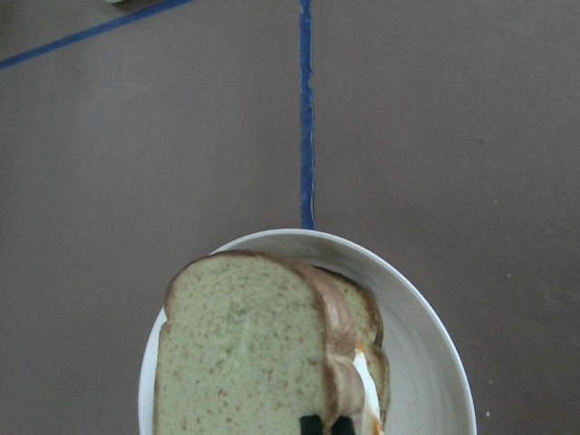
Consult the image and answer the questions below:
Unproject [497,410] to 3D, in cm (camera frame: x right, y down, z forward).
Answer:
(10.8, 10.2, 21.9)

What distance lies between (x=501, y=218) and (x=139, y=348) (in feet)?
0.875

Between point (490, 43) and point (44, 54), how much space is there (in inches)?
16.38

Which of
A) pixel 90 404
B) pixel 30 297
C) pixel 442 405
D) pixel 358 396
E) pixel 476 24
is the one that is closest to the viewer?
pixel 358 396

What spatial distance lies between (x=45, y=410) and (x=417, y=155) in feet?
1.164

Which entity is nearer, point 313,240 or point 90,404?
point 313,240

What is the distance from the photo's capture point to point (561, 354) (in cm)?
21.3

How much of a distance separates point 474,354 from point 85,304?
0.296m

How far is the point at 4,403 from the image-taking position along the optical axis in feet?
1.203

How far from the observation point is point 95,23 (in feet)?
1.323

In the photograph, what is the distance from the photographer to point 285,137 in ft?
0.976

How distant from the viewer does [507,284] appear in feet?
0.748

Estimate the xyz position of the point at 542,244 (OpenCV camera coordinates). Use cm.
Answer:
(13.5, 1.5, 22.5)

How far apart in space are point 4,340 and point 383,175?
0.367 m

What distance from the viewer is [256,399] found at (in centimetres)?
14.8

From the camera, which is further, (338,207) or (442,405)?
(338,207)

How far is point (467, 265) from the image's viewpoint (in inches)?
9.34

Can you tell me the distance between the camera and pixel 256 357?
0.150 m

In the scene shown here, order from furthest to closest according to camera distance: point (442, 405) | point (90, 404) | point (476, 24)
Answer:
1. point (90, 404)
2. point (476, 24)
3. point (442, 405)

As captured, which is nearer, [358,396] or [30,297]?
[358,396]

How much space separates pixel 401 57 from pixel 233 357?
217 millimetres

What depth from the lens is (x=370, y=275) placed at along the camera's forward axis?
242 millimetres

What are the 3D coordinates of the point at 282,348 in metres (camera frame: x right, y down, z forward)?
(-0.003, 0.046, 0.147)
